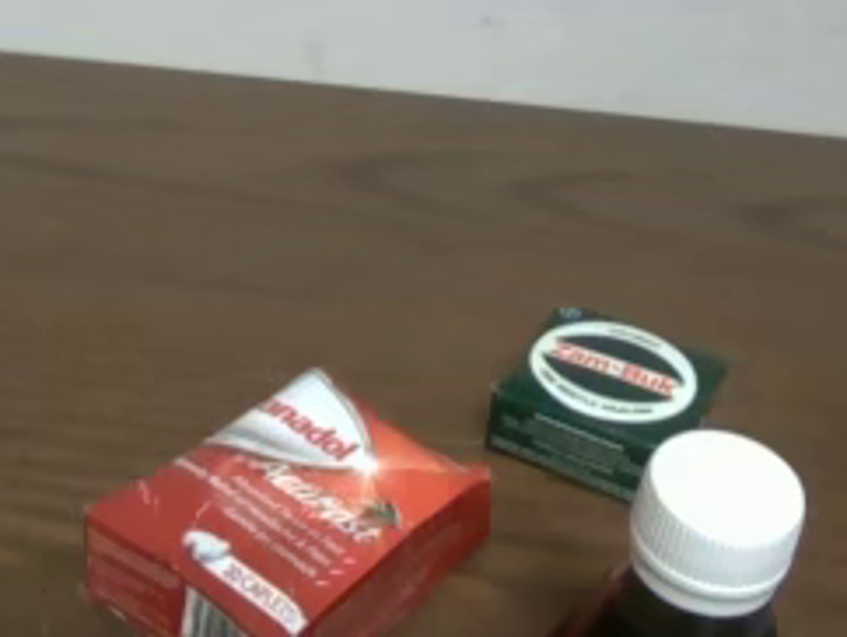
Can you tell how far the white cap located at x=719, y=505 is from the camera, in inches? 8.0 in
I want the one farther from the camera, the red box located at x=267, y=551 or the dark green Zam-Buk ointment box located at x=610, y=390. The dark green Zam-Buk ointment box
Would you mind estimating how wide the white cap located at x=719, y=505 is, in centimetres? 2.8 cm
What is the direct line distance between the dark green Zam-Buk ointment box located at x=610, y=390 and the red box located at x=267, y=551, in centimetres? 13.3 cm
